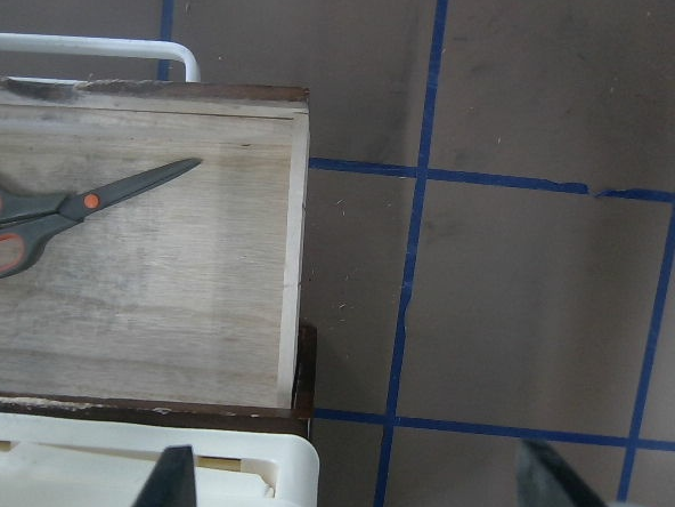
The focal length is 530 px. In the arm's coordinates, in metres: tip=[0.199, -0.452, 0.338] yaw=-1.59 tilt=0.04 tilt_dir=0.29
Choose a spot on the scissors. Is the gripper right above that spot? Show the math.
Scissors: at (9, 227)
Going straight down, the gripper lands at: (333, 302)
Error right in the image ≈ -0.227 m
Error up in the image ≈ 0.075 m
Image right, in the arm's axes = (cos(yaw), sin(yaw)) = (cos(-1.59), sin(-1.59)) = (-0.019, -1.000)
Image up, in the arm's axes = (-sin(yaw), cos(yaw)) = (1.000, -0.019)
Move = error right · image right + error up · image up = -0.227 · (-0.019, -1.000) + 0.075 · (1.000, -0.019) = (0.079, 0.226) m
Target = tip + move = (0.199, -0.452) + (0.079, 0.226) = (0.278, -0.226) m
Length of the move = √(0.079² + 0.226²) = 0.239 m
Lined up (within 0.02 m)? 0.239 ≥ 0.02, so no
